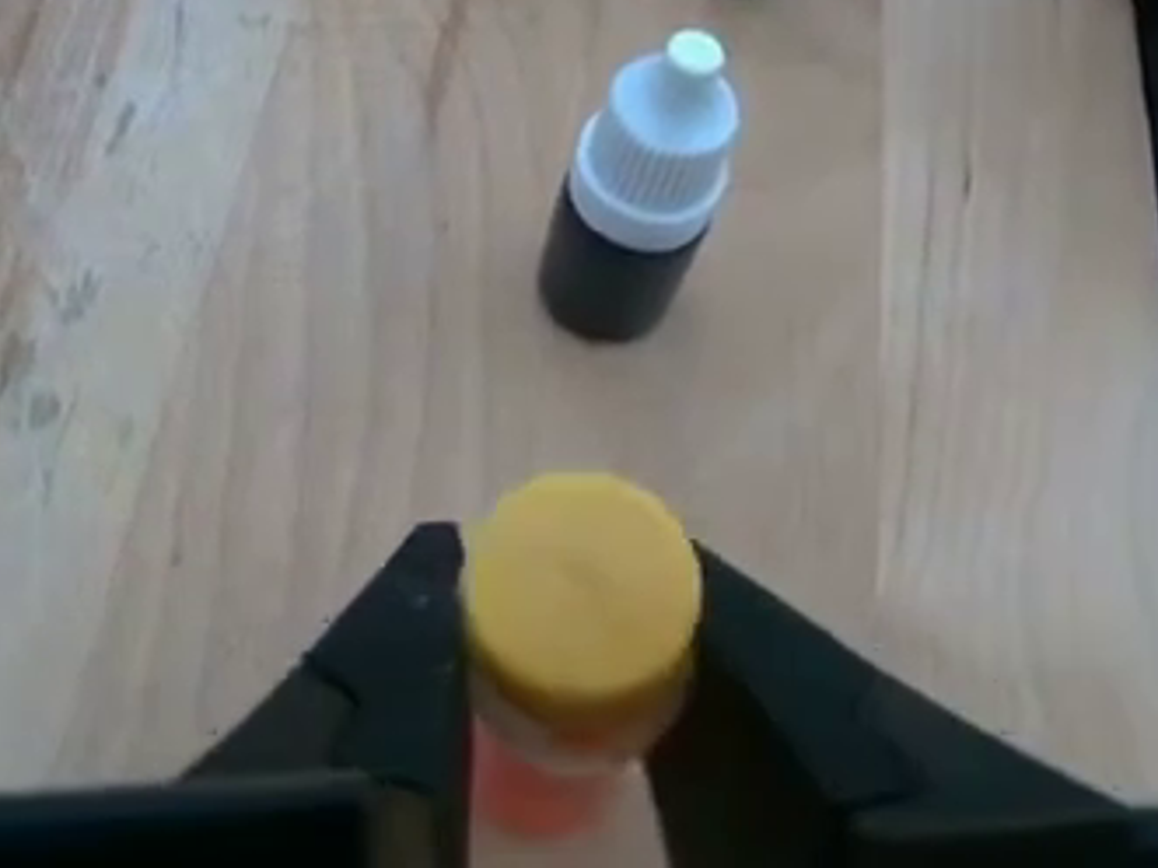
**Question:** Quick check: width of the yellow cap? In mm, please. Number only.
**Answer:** 17

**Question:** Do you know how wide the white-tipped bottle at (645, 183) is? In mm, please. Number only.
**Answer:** 17

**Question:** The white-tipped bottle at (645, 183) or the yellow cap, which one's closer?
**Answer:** yellow cap

